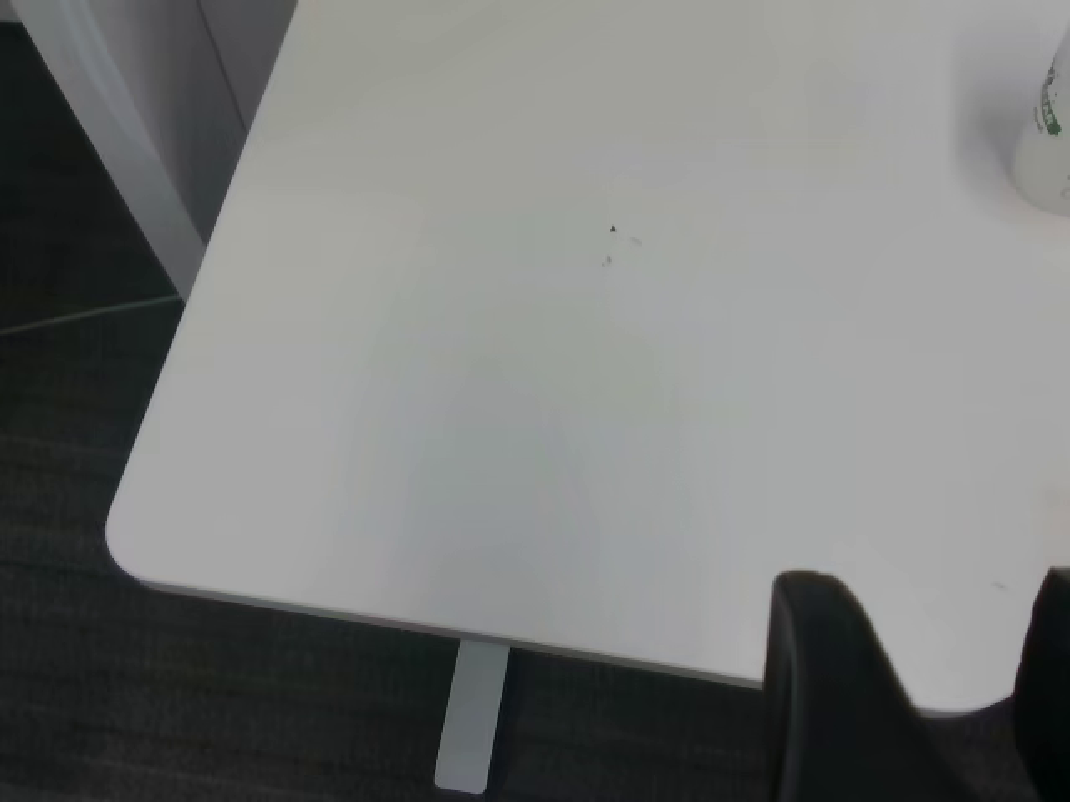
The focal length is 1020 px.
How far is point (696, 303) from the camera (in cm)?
55.2
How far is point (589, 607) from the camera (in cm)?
48.1
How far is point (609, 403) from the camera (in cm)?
52.7
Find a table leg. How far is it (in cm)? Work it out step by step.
Position in the image: (465, 744)
Edge pixels: (446, 712), (496, 721)
Size in the image = √((496 − 446)² + (721 − 712)²) = 51 px
Physical size ≈ 6.6 cm
Distance = focal length × physical size ÷ size in the image = 1020 × 6.6 ÷ 51 = 132.0 cm
